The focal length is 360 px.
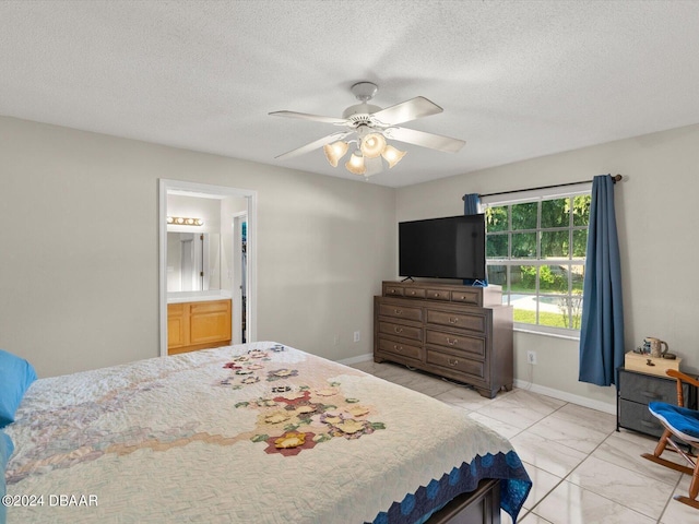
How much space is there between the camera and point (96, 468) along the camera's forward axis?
1160mm

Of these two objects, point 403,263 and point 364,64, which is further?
point 403,263

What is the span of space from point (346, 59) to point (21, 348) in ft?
10.3

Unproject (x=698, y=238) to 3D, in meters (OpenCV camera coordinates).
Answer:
(2.70, -0.18, 2.80)

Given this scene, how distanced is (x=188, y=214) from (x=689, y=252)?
5757 millimetres

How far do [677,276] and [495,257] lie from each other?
167cm

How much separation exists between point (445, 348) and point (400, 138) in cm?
258

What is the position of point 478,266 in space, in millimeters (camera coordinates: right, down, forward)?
(1403, 53, 3926)

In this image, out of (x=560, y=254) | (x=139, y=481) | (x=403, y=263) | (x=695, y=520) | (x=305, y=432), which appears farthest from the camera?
(x=403, y=263)

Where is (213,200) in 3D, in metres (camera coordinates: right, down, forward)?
(-2.15, -0.97, 5.72)

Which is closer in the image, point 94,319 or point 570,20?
point 570,20

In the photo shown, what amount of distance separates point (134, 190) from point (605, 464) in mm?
4239

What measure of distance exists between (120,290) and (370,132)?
8.46 ft

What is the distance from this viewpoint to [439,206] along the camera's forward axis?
185 inches

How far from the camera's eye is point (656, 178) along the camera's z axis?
3004mm

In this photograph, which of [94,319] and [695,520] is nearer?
[695,520]

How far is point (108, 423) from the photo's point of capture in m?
1.49

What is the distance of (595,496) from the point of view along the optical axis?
6.97 ft

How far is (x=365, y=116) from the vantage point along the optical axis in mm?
2041

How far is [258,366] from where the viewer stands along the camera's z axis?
227 centimetres

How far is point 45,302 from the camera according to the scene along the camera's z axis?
283cm

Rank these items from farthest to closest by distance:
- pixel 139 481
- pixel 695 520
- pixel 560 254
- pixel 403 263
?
1. pixel 403 263
2. pixel 560 254
3. pixel 695 520
4. pixel 139 481

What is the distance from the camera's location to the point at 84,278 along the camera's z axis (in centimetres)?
300
